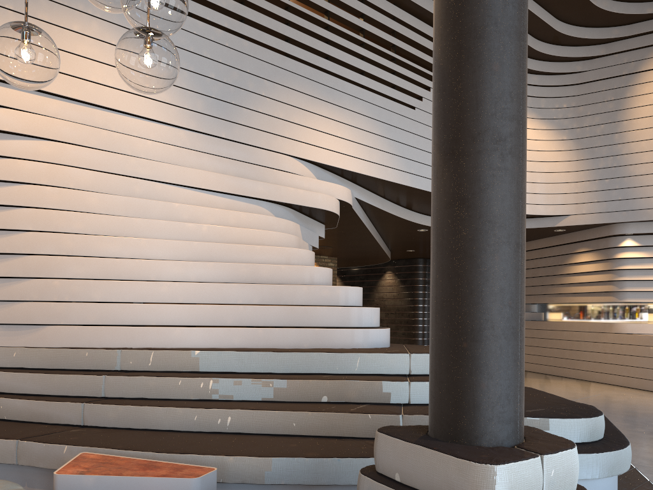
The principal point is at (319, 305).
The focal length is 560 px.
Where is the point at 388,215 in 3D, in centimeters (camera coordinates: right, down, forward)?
(106, -139, 869)

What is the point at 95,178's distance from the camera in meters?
4.60

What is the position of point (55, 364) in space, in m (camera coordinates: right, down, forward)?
(-2.03, 0.45, 4.30)

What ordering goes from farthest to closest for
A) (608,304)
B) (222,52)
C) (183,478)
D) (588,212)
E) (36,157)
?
(608,304)
(588,212)
(222,52)
(36,157)
(183,478)

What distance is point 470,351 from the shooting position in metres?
2.13

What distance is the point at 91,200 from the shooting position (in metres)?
4.55

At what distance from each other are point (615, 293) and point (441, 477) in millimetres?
8982

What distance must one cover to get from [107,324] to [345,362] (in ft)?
6.21

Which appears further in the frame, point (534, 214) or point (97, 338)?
point (534, 214)

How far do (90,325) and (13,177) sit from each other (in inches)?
49.8

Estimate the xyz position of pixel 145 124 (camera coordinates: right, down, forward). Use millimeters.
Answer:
(-1525, -1585, 4922)

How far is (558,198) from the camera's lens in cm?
940

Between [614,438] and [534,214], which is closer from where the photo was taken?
[614,438]

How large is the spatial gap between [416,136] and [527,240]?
190 inches

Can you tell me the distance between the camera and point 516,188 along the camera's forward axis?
2161mm

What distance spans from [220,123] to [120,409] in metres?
2.95

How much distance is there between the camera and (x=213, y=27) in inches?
212

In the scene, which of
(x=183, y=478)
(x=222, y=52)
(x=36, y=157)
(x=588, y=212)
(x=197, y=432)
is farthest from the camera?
(x=588, y=212)

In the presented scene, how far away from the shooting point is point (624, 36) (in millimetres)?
8813

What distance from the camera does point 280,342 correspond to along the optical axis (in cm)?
451

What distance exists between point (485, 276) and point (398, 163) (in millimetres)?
5439

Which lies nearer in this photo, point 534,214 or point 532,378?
point 534,214

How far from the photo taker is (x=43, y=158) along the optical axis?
4.36 metres
